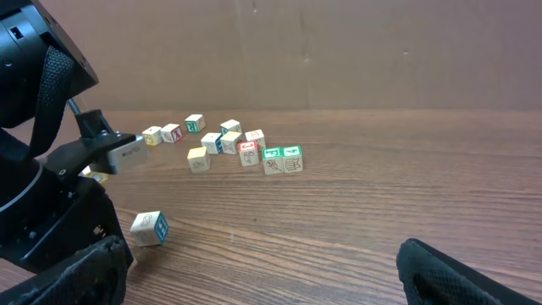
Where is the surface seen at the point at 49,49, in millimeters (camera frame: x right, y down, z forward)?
(-126, -58, 156)

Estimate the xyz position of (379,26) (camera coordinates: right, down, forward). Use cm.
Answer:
(20.8, -23.3, 51.1)

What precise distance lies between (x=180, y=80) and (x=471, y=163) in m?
0.66

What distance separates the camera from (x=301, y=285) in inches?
10.59

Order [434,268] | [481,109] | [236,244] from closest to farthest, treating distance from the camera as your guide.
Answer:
[434,268], [236,244], [481,109]

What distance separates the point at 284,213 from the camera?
0.36m

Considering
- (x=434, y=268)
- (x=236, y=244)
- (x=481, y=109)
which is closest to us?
(x=434, y=268)

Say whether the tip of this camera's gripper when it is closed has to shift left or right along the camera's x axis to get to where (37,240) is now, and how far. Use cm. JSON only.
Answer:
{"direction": "left", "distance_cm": 15.1}

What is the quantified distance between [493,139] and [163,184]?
0.54 metres

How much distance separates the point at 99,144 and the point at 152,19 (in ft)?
1.79

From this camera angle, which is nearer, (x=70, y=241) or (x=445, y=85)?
(x=70, y=241)

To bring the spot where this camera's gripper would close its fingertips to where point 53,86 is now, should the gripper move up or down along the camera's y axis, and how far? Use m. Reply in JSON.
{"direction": "up", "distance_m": 0.074}

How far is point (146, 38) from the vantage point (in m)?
0.70

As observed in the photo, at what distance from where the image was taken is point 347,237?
310mm

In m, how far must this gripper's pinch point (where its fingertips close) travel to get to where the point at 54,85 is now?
0.16

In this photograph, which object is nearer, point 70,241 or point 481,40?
point 70,241

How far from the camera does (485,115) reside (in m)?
0.50

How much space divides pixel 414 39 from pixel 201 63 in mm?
471

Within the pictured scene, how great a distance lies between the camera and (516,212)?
0.30 meters

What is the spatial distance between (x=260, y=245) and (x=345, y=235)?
99 mm

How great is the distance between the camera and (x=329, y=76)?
0.59 m

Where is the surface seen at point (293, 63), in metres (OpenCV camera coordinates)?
(0.054, -0.191, 0.602)

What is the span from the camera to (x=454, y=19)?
18.43 inches

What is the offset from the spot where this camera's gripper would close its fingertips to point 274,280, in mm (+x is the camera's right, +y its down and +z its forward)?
(6, 96, 183)

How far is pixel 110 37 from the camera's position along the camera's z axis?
736 millimetres

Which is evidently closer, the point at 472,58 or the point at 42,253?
the point at 42,253

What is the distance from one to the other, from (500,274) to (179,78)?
2.361 ft
